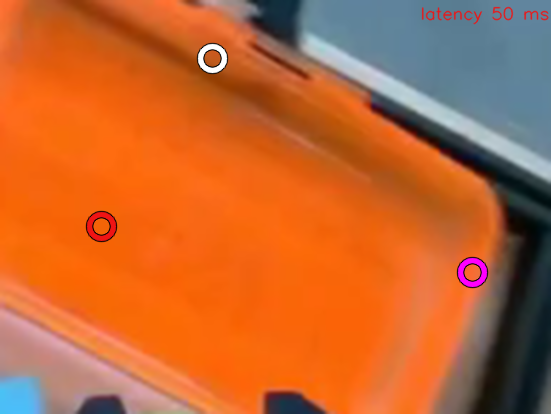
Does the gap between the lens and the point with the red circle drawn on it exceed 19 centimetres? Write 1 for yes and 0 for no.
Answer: 1
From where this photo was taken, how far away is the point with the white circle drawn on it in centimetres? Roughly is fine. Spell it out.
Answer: thirty-nine centimetres
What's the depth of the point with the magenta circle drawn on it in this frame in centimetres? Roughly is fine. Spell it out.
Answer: forty centimetres
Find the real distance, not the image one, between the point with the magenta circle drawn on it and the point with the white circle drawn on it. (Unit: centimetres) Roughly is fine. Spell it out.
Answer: fourteen centimetres
